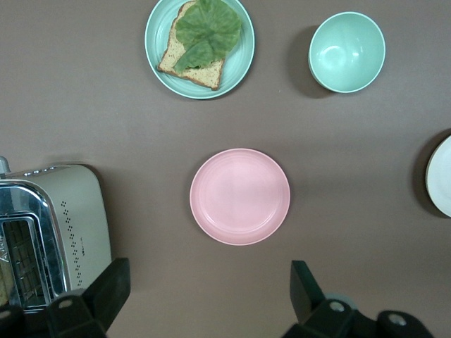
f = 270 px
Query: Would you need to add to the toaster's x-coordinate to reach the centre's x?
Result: Yes
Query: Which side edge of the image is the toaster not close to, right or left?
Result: Right
